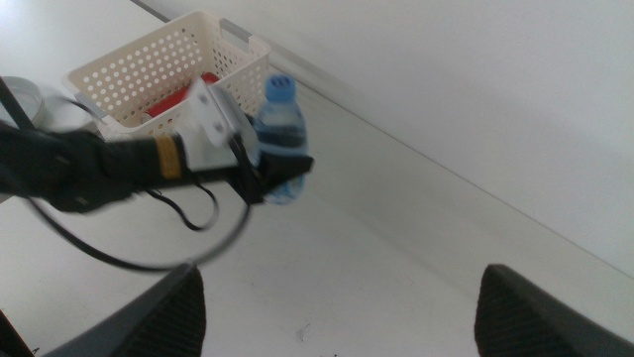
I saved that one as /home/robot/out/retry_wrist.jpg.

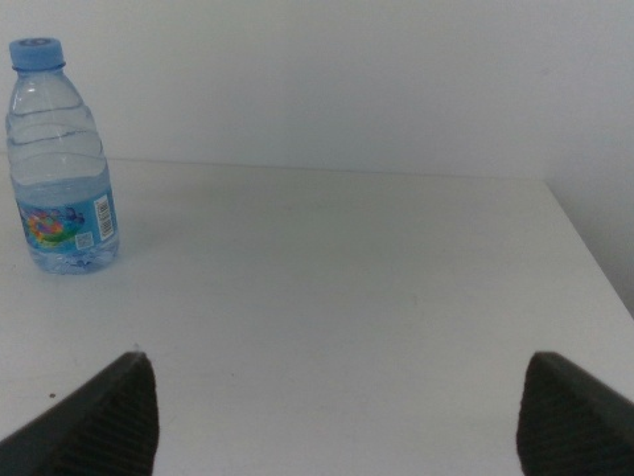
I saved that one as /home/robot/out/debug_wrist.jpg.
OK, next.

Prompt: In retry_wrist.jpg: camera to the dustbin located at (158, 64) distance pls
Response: around 767 mm

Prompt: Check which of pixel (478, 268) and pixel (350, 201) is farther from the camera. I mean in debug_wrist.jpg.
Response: pixel (350, 201)

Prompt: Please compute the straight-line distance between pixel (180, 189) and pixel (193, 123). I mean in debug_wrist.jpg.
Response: around 77 mm

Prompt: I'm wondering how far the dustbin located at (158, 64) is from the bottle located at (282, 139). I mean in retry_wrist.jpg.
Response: around 420 mm

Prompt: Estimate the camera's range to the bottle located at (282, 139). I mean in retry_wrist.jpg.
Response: around 452 mm

